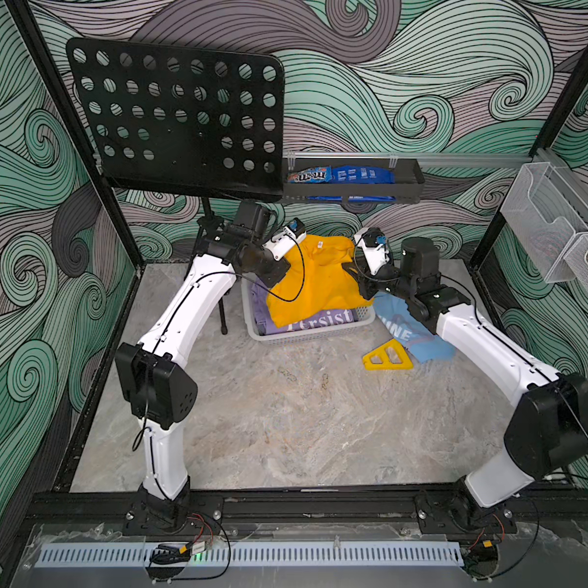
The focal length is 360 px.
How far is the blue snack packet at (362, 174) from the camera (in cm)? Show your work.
Actual size ≈ 16.6 cm
Opposite edges: (331, 174), (394, 174)
Size in pixels = 394 - 331 = 63 px
Distance from the camera = focal length × actual size / size in pixels = 360 × 16.6 / 63 = 94.9 cm
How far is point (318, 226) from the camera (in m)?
1.180
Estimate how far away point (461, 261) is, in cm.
125.5
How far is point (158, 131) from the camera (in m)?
0.711
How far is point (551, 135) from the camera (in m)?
0.915
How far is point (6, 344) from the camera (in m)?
0.700
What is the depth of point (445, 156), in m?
0.978
